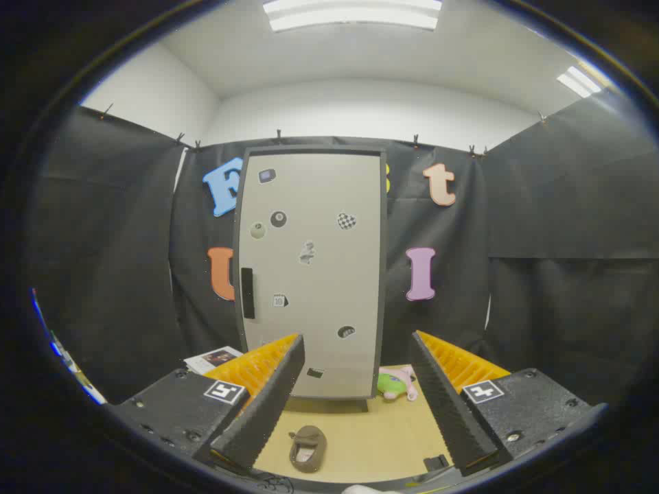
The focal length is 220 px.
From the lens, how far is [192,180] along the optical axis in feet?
3.688

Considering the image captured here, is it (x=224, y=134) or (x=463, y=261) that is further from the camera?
(x=224, y=134)

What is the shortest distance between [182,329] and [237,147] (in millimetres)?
1311

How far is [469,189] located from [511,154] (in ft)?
1.264

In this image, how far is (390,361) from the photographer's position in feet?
3.535

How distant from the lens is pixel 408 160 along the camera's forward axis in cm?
113.2

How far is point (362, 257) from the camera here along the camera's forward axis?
549 mm

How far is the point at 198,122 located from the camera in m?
1.414

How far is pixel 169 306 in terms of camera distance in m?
0.967

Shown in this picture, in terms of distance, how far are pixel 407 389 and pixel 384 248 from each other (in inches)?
26.96

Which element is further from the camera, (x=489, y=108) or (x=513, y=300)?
(x=489, y=108)

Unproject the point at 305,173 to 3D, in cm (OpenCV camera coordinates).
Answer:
(-6.8, -22.3, 56.0)

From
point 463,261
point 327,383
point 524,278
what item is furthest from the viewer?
point 463,261

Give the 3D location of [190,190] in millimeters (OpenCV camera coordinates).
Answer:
(-861, -393, 1111)

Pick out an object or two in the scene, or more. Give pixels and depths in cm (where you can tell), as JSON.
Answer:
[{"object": "cabinet", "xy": [309, 154], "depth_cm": 56.5}, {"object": "shoe", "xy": [307, 448]}, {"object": "handle", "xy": [247, 293], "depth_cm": 55.0}, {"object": "plush toy", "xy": [397, 383], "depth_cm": 66.7}]

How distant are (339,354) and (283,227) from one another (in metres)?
0.421

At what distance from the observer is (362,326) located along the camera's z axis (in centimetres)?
54.4

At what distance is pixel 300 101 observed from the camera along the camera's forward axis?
1499 mm
